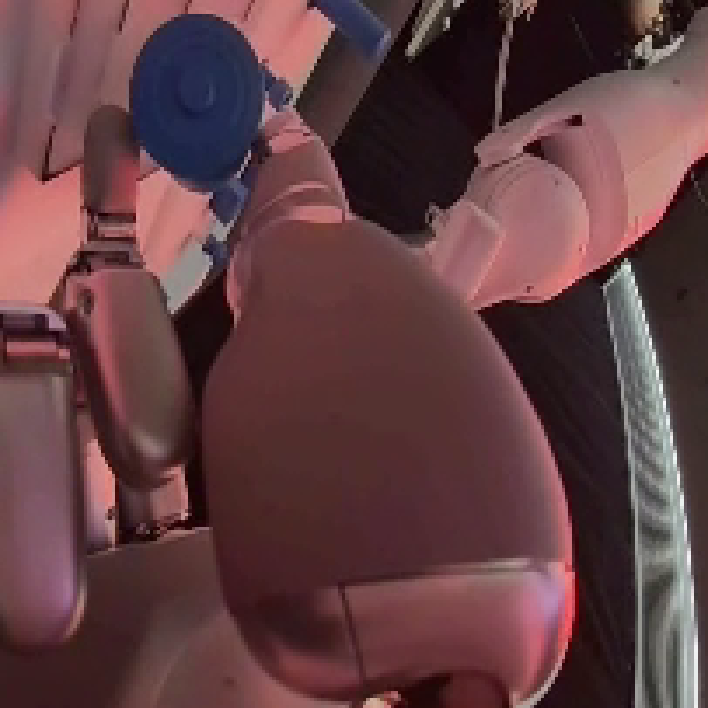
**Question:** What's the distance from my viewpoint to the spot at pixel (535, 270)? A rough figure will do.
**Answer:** 34 centimeters

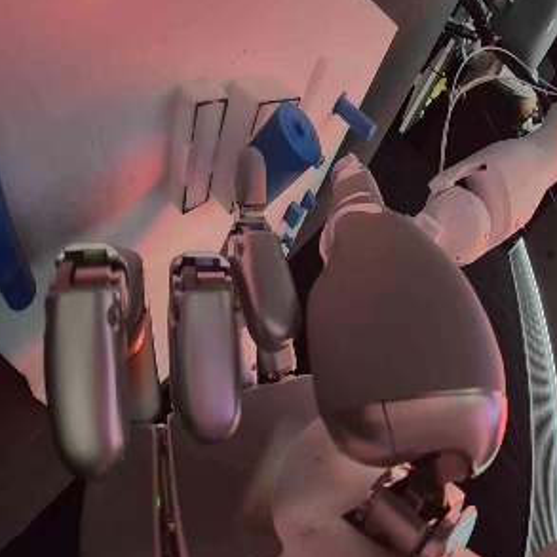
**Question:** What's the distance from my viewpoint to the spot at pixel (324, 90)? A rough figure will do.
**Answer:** 17 centimeters

